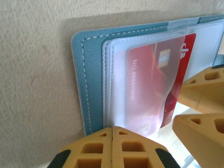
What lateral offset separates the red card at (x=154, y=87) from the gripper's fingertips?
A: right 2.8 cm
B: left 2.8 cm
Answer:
A
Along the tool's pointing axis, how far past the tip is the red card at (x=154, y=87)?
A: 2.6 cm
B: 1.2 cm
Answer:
B
